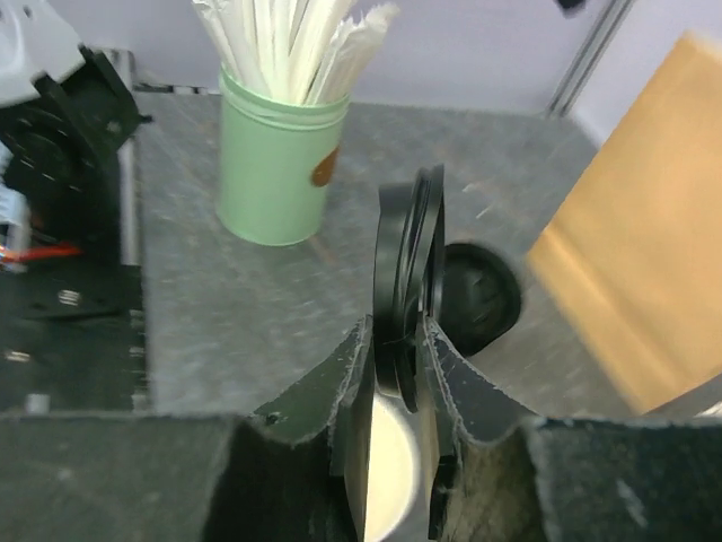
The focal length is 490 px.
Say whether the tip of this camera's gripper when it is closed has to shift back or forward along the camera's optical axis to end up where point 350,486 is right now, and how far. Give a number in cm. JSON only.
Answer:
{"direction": "back", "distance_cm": 7.6}

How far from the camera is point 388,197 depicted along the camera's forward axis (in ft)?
0.505

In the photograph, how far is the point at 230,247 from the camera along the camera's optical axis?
1.556 ft

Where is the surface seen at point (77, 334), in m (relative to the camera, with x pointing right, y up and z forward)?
(-0.212, -0.048, 0.381)

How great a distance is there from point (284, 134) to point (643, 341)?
37.4 centimetres

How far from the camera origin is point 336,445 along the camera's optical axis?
6.2 cm

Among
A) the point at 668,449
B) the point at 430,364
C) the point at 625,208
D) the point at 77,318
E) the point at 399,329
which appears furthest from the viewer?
the point at 625,208

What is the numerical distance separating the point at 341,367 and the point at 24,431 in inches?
2.77

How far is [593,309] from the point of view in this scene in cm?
48.3

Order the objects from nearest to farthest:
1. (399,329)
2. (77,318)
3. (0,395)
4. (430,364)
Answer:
(430,364), (399,329), (0,395), (77,318)

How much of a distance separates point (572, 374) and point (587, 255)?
121 millimetres

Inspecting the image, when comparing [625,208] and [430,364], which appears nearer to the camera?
[430,364]

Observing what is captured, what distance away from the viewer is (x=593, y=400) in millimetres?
449

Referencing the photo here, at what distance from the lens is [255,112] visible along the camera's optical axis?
387mm

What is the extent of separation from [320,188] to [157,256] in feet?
0.519

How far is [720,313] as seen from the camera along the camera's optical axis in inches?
14.72

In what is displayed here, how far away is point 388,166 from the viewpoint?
0.619m

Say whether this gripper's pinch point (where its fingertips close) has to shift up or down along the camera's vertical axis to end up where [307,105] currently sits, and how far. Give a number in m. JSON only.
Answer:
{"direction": "up", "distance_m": 0.145}

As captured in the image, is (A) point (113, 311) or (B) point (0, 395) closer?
(B) point (0, 395)

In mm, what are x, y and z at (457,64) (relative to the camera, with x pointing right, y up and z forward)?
(160, 339, 791)

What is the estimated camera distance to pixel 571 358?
0.478m

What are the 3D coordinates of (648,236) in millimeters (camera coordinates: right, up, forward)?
(258, 31, 417)

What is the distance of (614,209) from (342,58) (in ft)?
0.941

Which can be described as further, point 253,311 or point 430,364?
point 253,311

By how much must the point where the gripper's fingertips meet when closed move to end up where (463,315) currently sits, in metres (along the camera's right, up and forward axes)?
(0.078, -0.021, 0.266)

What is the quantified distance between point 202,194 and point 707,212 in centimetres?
46.4

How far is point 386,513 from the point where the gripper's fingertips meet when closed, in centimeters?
14.0
